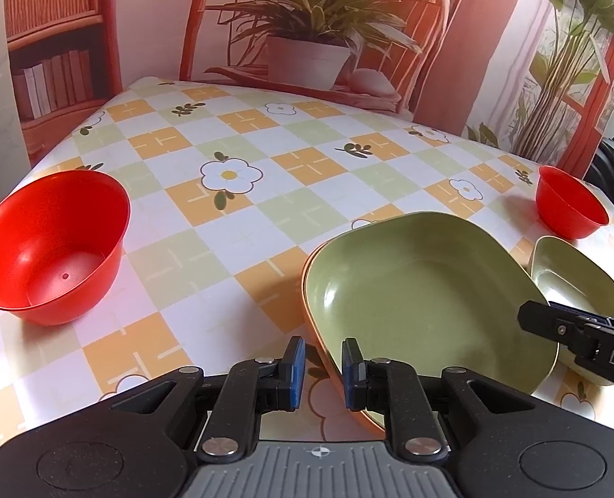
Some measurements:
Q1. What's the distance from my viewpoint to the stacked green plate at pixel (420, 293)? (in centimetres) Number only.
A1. 21

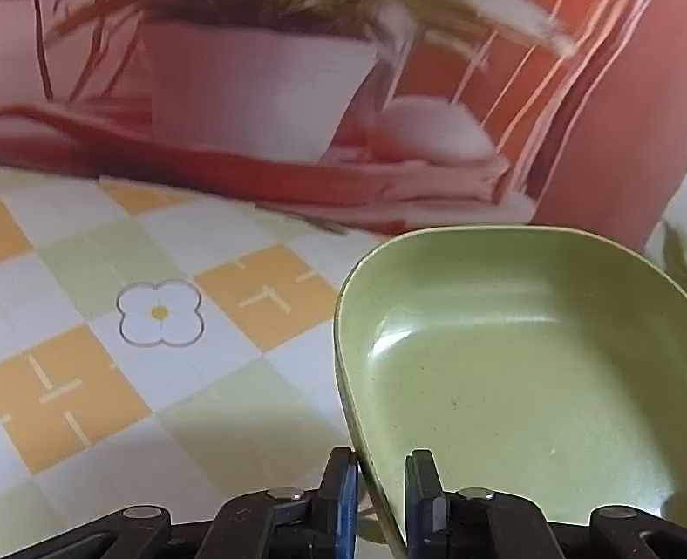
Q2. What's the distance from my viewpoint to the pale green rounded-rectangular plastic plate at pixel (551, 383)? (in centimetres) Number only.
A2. 21

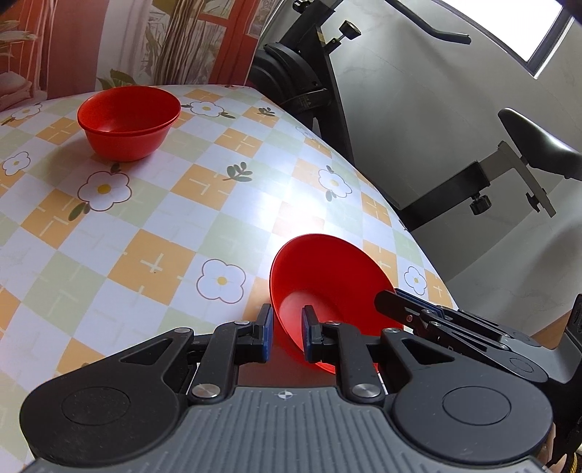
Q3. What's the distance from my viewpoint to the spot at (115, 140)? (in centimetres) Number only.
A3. 20

